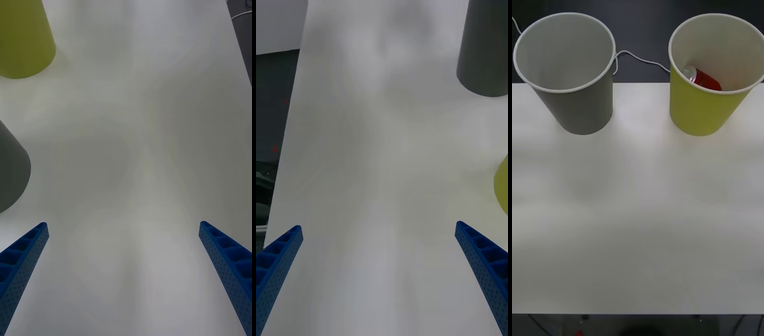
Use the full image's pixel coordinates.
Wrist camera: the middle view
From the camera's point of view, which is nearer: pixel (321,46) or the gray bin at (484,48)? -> The gray bin at (484,48)
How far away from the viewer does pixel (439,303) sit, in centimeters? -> About 30.7 cm
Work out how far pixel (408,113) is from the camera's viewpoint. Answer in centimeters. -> About 48.3 cm
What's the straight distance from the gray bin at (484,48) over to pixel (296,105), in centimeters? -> About 43.8 cm
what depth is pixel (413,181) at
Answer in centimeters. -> About 40.3 cm
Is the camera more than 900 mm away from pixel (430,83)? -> No
